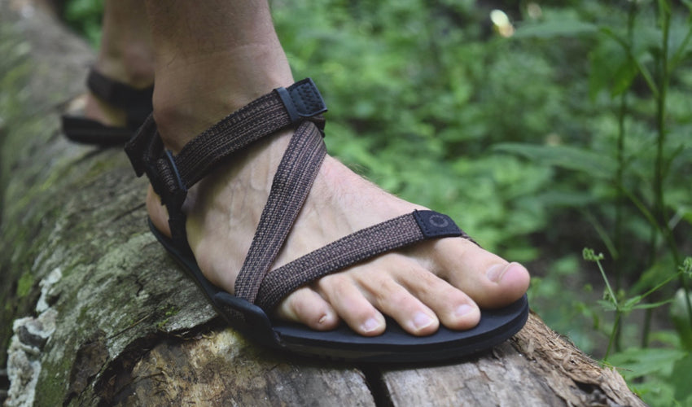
> Give me the width of the toe strap at [355, 251], please.
1.6 centimetres
> When you look at this photo, can you tell me which of the two, the strap buckle at [302, 100] or the black rubber sole at [348, 337], is positioned farther away from the camera that took it?
A) the strap buckle
B) the black rubber sole
A
